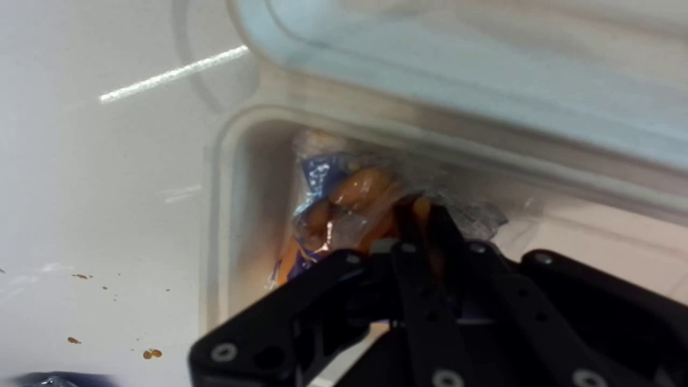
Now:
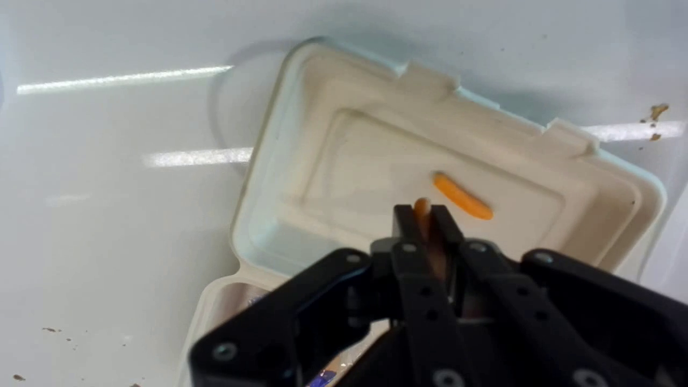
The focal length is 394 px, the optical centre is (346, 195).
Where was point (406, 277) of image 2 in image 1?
on the gripper
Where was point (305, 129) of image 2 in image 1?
out of view
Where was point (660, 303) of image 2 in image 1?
on the gripper
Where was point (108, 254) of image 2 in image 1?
[105, 152]
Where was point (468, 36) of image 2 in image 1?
out of view
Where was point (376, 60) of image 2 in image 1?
out of view
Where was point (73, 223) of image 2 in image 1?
[47, 109]
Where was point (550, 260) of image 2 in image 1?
on the gripper
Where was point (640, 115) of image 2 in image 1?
out of view
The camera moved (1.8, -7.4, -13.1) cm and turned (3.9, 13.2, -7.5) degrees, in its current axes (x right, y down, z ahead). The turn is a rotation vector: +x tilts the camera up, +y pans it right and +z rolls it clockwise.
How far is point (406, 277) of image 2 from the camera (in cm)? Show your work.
Same point in image 1: it moves with the camera, so can't triangulate
Depth by eye ≈ 10.4 cm
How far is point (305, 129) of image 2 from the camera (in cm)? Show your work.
Same point in image 1: out of view, so can't triangulate
Depth by eye ≈ 24.4 cm
